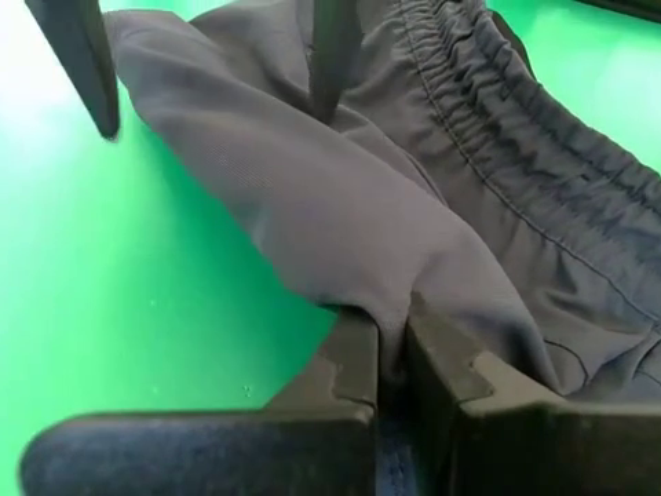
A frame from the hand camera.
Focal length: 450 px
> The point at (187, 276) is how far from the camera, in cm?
20.4 centimeters
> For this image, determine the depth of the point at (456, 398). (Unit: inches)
2.4 inches
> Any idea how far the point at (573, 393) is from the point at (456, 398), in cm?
13.1 centimeters
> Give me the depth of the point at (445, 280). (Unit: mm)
129 millimeters
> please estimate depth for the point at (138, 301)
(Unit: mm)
195 millimeters
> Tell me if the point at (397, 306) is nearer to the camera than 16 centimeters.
Yes
